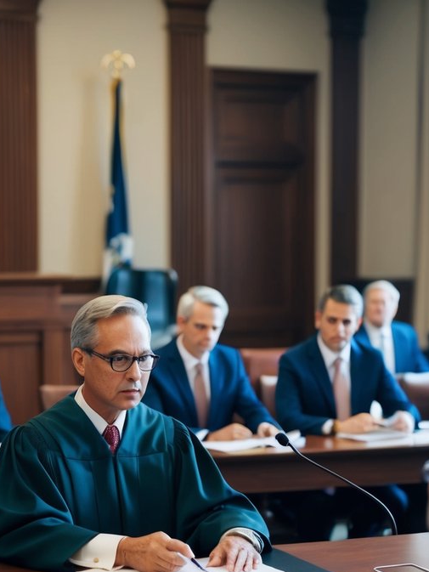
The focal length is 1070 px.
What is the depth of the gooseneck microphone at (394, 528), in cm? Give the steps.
Opposite edges: (277, 432), (398, 528)
Physical size across the line of sight: about 38.4 cm
Apparent size = sqrt((398 - 277)^2 + (528 - 432)^2) = 154 px
Distance from the camera = focal length * physical size / apparent size = 1070 * 38.4 / 154 = 266.8 cm
